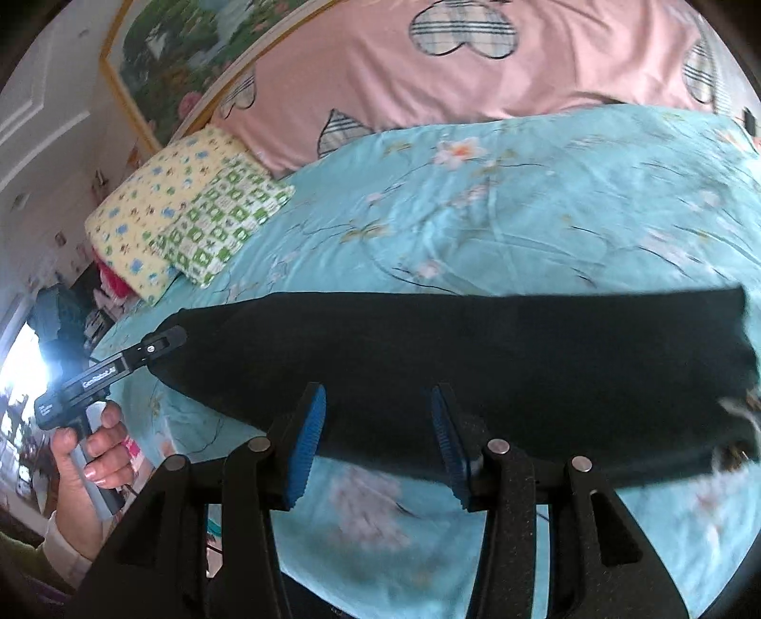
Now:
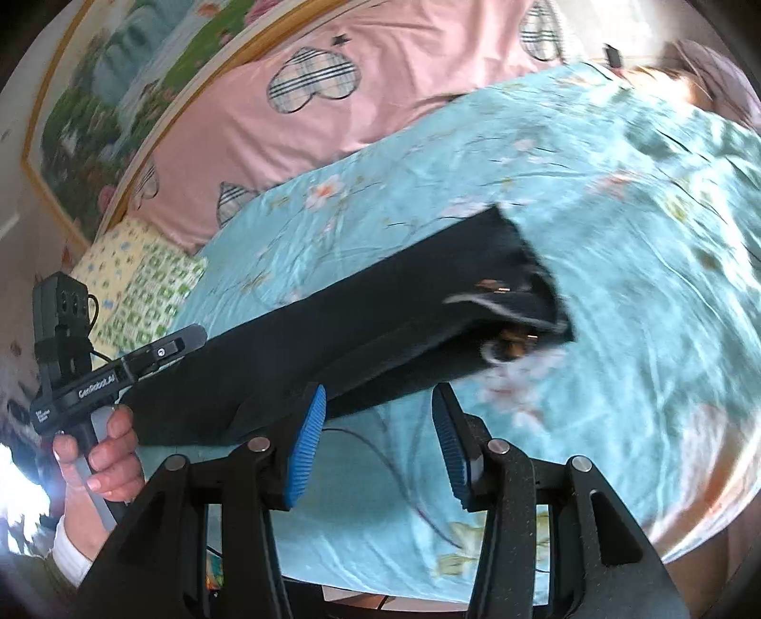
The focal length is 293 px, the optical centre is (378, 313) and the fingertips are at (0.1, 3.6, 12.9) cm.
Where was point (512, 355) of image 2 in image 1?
[728, 468]
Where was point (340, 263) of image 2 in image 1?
[506, 250]
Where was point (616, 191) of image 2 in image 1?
out of view
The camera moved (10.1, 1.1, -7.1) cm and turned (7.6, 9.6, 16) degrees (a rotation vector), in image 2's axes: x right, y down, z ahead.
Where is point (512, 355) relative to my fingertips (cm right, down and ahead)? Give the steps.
In image 1: (728, 468)
Lens distortion: too large to triangulate
Estimated depth ≈ 12.8 cm
Right of the camera ≈ 6.4 cm
Down from the camera ≈ 2.0 cm
From the fingertips = (right, down, depth) − fingertips = (6.4, 2.0, 12.8) − (0.1, 3.6, 12.9) = (6.3, -1.6, -0.1) cm
Between the fingers? no
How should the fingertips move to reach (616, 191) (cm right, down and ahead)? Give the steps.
In image 1: out of view, so can't triangulate
Estimated depth ≈ 14.9 cm
Right of the camera ≈ 17.7 cm
Down from the camera ≈ -9.1 cm
From the fingertips = (right, down, depth) − fingertips = (17.7, -9.1, 14.9) − (0.1, 3.6, 12.9) = (17.6, -12.7, 2.0) cm
Between the fingers? no
